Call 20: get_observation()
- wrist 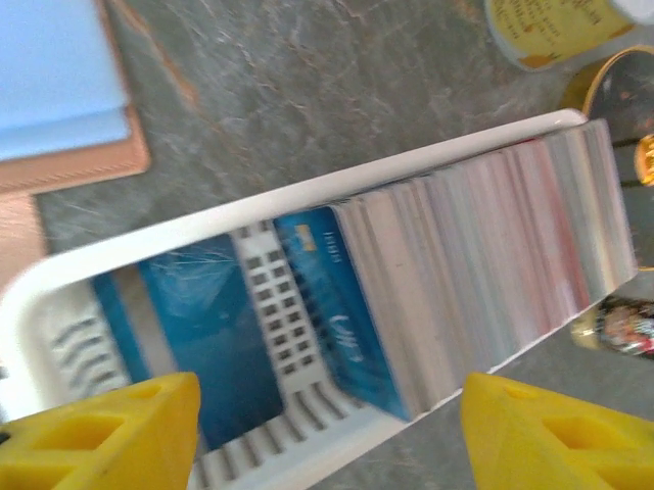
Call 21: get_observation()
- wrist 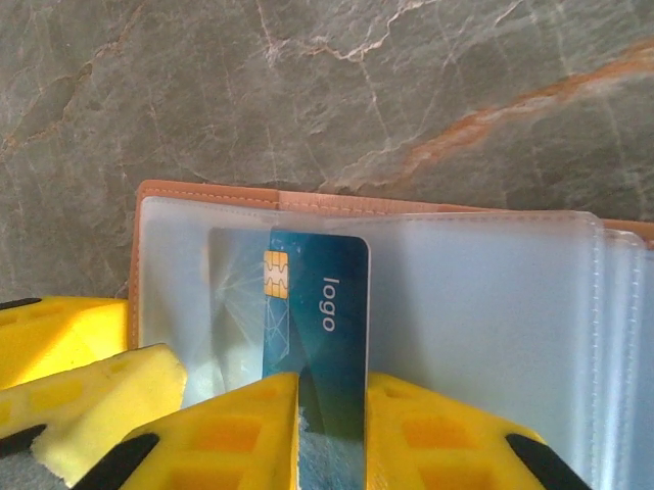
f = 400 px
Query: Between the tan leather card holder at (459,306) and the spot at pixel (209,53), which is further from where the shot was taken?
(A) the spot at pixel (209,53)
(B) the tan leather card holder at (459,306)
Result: A
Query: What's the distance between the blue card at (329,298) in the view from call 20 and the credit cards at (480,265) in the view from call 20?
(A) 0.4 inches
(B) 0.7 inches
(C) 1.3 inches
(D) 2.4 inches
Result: D
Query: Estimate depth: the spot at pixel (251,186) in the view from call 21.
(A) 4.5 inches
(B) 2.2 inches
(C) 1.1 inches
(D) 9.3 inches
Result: A
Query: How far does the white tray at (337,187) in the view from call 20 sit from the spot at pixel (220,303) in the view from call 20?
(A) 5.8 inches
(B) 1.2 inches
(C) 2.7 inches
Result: C
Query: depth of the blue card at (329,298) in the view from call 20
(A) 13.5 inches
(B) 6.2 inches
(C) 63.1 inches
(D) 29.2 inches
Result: B
